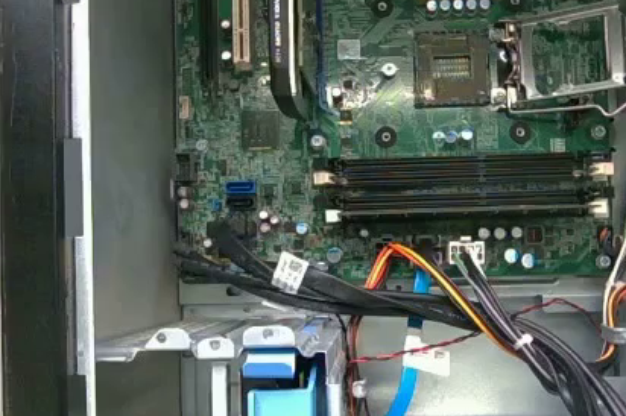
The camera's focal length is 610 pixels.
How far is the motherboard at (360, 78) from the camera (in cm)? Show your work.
Physical size ≈ 24.2 cm
Edges: (177, 78), (622, 78)
Size in the image = 622 - 177 = 445 px
Depth = focal length × physical size / size in the image = 610 × 24.2 / 445 = 33.2 cm
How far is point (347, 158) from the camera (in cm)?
33.9
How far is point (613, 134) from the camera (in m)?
0.341
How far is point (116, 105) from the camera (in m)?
0.261
